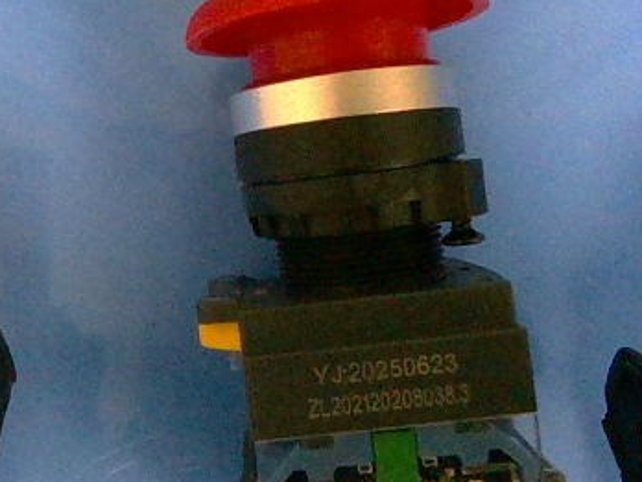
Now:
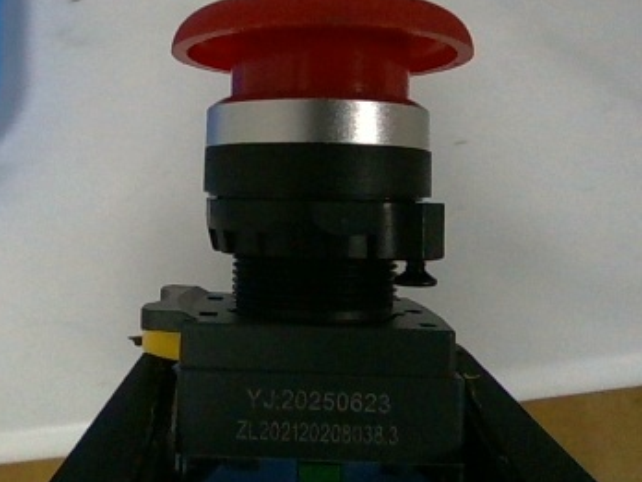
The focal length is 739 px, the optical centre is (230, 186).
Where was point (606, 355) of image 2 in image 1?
out of view
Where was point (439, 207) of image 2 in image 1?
on the gripper
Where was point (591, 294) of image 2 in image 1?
out of view
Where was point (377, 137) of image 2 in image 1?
moved
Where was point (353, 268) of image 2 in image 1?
on the gripper
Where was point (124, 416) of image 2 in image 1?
on the gripper
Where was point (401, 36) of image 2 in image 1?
on the gripper
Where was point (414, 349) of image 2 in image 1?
on the gripper
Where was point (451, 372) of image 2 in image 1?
on the gripper
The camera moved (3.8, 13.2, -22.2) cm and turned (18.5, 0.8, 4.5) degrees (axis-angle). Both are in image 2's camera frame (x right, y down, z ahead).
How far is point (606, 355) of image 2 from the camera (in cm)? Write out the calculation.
Same point in image 1: out of view, so can't triangulate
Depth by eye ≈ 26.5 cm
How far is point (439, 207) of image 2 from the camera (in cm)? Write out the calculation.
Same point in image 1: it moves with the camera, so can't triangulate
Depth by eye ≈ 9.0 cm
